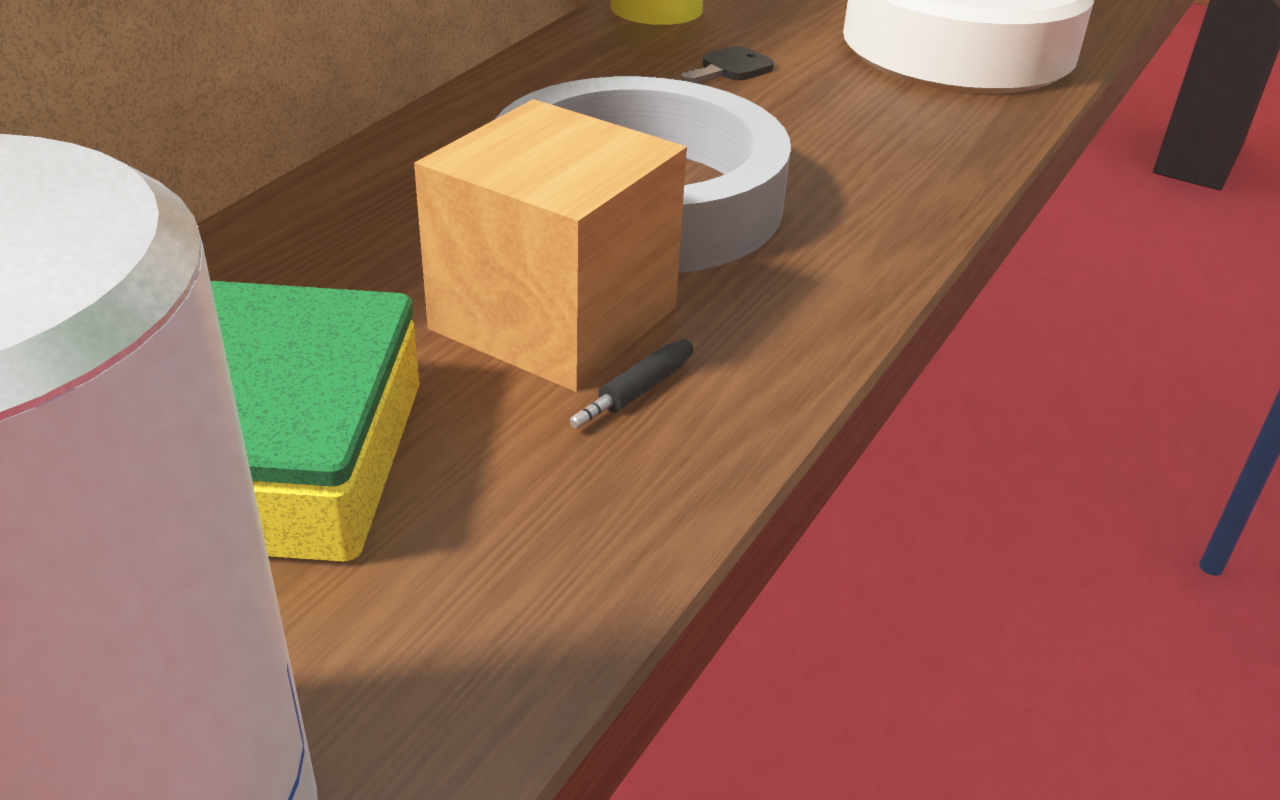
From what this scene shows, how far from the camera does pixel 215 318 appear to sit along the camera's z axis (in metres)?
0.148

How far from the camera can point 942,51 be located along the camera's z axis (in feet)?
1.590

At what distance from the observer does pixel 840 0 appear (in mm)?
583

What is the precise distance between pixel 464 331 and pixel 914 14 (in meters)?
0.261

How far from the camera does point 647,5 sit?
0.540m

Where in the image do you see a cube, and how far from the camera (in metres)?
(551, 239), 0.295 metres

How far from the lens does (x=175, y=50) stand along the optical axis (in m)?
0.352

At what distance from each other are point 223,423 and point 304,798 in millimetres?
79

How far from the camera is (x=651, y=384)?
316mm

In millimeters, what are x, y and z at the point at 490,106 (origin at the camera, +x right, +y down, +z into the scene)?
(-59, -116, 464)

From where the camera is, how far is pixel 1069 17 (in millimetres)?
483

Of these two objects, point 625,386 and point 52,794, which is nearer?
point 52,794

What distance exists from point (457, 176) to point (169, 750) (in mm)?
181

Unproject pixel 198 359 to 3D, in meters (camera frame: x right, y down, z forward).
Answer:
(-0.052, -0.005, 0.140)

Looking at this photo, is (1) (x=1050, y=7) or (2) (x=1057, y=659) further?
(2) (x=1057, y=659)

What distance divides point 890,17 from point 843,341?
0.211m

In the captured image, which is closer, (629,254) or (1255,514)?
(629,254)

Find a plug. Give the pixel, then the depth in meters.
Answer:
(636, 381), 0.312 meters

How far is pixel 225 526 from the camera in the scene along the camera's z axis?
0.152m
